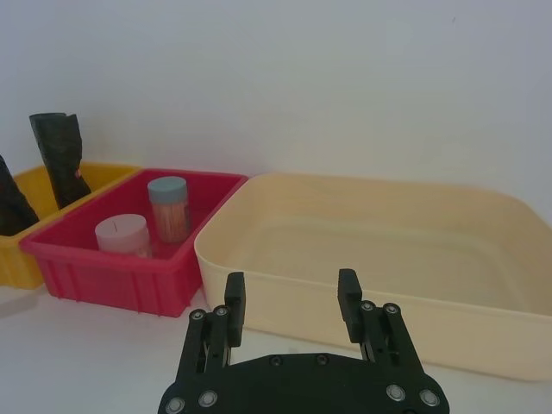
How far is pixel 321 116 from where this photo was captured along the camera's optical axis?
0.472m

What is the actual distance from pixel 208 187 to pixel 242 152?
0.076 metres

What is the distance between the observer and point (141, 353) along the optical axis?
316 millimetres

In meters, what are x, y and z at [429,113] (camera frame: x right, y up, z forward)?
(0.198, 0.122, 0.438)

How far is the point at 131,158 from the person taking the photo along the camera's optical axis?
0.568 meters

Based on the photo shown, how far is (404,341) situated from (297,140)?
39.8 cm

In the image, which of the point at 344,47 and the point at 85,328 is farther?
the point at 344,47

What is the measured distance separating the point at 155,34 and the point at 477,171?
48.3 cm

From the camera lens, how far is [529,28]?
0.376 meters

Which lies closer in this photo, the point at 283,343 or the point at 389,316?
the point at 389,316

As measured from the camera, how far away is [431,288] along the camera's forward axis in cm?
39.4

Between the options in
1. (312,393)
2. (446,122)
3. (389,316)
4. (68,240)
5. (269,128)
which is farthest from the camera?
(269,128)

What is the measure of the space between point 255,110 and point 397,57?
0.653ft

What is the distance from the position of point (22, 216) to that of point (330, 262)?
0.391 metres

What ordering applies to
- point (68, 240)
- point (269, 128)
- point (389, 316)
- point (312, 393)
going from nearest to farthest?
point (312, 393) → point (389, 316) → point (68, 240) → point (269, 128)

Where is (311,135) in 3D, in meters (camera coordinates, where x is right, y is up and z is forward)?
(0.049, 0.102, 0.487)

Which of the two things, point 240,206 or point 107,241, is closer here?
point 107,241

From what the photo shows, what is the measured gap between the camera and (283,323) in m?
0.315

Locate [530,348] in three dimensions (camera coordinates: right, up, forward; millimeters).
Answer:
(197, -110, 262)

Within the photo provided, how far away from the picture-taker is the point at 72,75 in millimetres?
526

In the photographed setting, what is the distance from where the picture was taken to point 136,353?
316 mm

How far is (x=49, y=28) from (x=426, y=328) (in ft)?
2.069

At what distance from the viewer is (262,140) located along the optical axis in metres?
0.506
